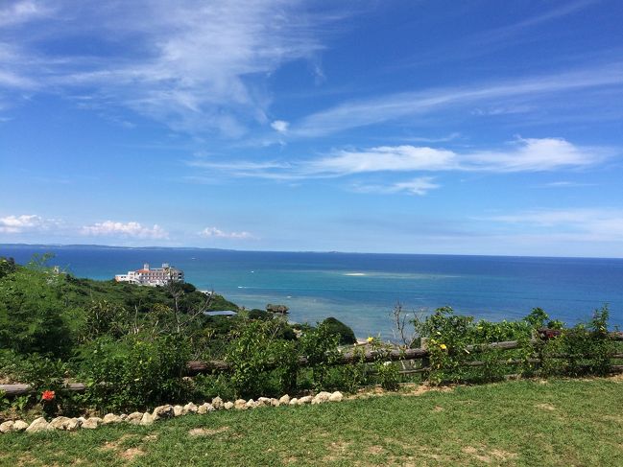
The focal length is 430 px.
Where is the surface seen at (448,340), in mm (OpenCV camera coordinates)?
(2931, 2302, 9112)

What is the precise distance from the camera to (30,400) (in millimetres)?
6745

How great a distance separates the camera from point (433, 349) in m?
9.00

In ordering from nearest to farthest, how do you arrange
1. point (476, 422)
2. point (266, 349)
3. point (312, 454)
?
point (312, 454), point (476, 422), point (266, 349)

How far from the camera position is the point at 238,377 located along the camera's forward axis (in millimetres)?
7617

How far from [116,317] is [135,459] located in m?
16.1

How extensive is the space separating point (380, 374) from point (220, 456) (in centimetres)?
409

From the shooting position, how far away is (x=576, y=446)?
5802 millimetres

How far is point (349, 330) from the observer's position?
138 ft

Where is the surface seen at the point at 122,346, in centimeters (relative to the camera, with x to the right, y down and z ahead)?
(-332, 200, 751)

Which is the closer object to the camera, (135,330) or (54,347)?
(54,347)

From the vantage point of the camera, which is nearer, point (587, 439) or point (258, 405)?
point (587, 439)

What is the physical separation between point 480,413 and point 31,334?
26.9ft

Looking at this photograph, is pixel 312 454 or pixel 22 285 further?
pixel 22 285

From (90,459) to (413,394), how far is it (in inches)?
221

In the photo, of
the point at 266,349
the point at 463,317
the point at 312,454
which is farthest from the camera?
the point at 463,317

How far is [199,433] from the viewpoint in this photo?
603 centimetres

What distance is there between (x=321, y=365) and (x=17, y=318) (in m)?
5.87

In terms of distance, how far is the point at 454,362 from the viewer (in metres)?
8.95

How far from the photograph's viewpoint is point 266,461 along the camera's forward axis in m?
5.19

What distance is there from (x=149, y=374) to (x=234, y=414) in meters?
1.53

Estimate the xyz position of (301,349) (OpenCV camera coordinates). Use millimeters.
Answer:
(-188, 2290, 8397)

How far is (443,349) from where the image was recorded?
29.6ft
